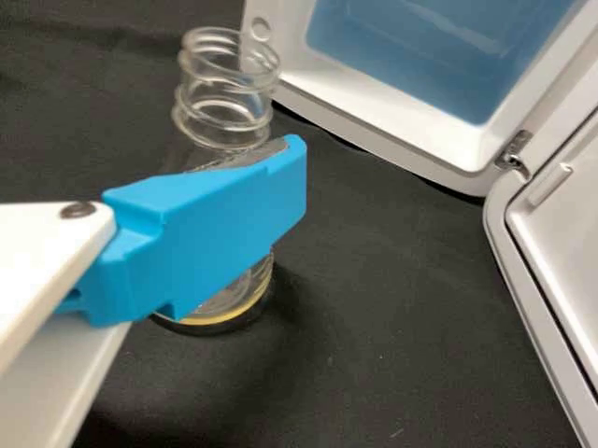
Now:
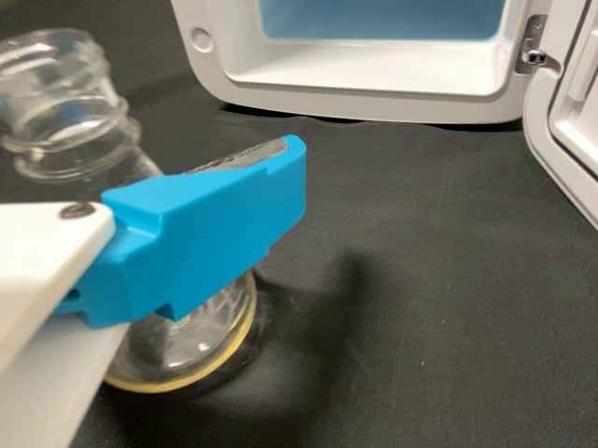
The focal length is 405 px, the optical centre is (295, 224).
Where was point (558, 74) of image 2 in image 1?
[525, 180]
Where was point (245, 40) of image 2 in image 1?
[291, 42]
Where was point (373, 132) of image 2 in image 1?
[373, 164]
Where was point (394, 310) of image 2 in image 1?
[367, 313]
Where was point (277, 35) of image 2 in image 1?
[315, 46]
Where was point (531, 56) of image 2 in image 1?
[511, 158]
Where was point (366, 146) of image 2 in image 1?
[366, 174]
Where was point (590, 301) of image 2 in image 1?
[497, 345]
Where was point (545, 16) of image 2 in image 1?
[530, 134]
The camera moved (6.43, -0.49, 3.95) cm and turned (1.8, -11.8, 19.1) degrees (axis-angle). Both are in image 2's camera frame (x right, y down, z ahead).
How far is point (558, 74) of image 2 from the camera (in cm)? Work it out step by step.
Match in image 1: (525, 180)
Lens distortion: small
Without the rotation = (525, 180) rotated by (-1.8, 11.8, -19.1) degrees = (617, 89)
Parallax in x = 617 - 558 = 59 px
Pixels from centre = 617 - 295 = 322 px
Depth = (focal length × move right - pixels from centre × move ahead) / parallax = (405 × 6.43 - 322 × 3.95) / 59 = (2604.15 - 1271.9) / 59 = 1332.25 / 59 = 22.6 cm
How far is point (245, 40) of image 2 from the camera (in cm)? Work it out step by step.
Match in image 1: (291, 42)
Lens distortion: small
Without the rotation = (291, 42) rotated by (-1.8, 11.8, -19.1) degrees = (316, 54)
Parallax in x = 316 - 245 = 71 px
Pixels from centre = 316 - 295 = 21 px
Depth = (focal length × move right - pixels from centre × move ahead) / parallax = (405 × 6.43 - 21 × 3.95) / 71 = (2604.15 - 82.95) / 71 = 2521.2 / 71 = 35.5 cm
